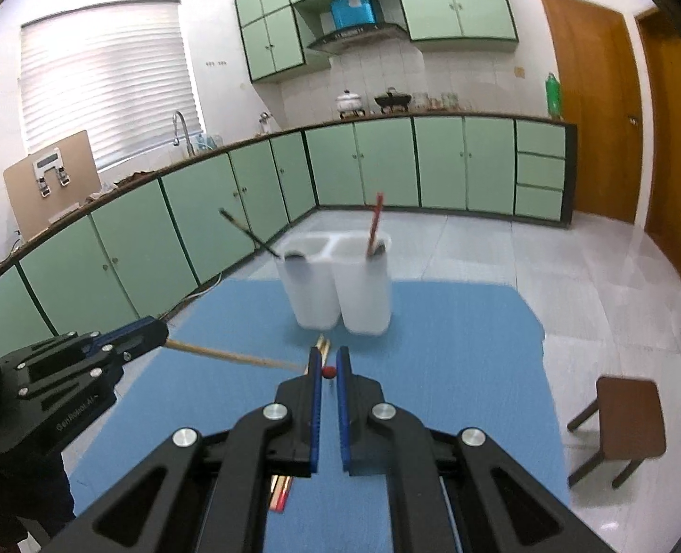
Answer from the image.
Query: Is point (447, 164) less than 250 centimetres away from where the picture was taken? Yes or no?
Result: Yes
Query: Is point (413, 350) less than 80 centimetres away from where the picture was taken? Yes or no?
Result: Yes
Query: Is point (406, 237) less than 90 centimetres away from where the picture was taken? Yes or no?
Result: No
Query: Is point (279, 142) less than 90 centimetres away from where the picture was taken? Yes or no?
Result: No
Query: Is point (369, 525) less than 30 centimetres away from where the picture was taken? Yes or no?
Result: Yes
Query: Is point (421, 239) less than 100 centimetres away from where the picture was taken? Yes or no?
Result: No
